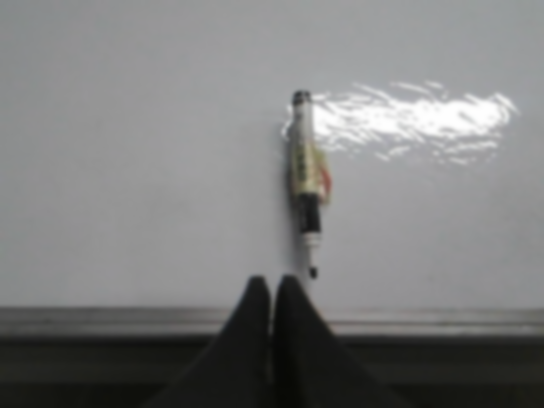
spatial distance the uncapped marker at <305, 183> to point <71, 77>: 20.9cm
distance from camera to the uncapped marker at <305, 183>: 29.0cm
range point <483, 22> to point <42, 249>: 39.9cm
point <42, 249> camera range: 29.3cm
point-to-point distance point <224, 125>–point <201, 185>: 5.3cm
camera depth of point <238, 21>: 36.3cm
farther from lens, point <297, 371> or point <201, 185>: point <201, 185>
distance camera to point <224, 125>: 33.1cm
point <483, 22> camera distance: 37.0cm
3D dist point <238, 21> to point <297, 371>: 34.1cm
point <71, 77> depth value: 33.9cm
